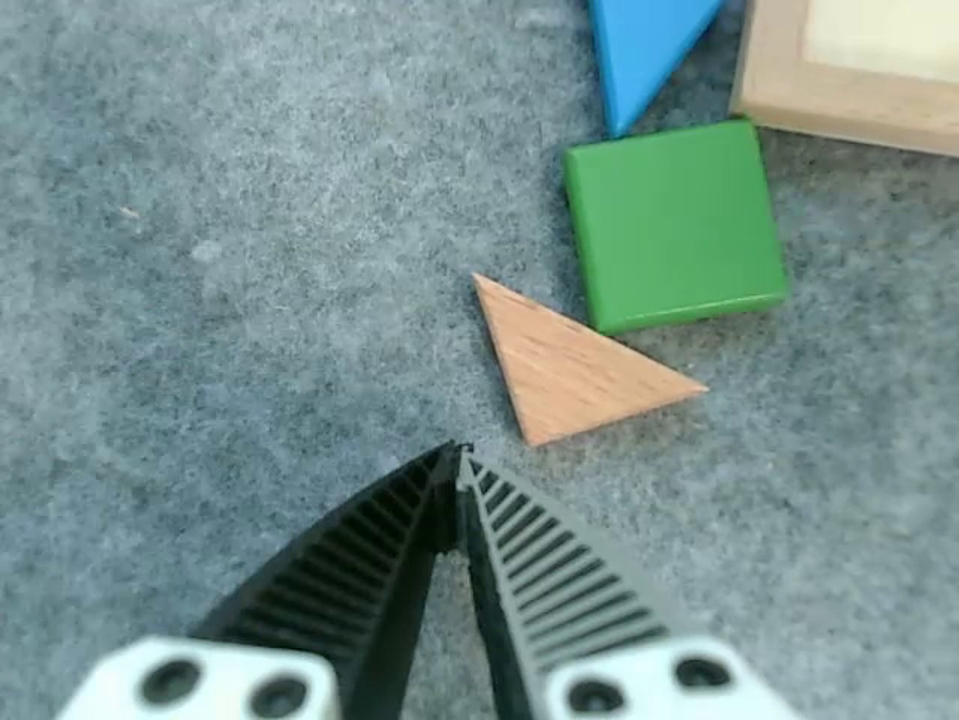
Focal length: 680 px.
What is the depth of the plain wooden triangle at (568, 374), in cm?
12.8
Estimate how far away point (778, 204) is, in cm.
13.4
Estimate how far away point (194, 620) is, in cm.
13.6
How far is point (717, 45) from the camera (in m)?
0.137
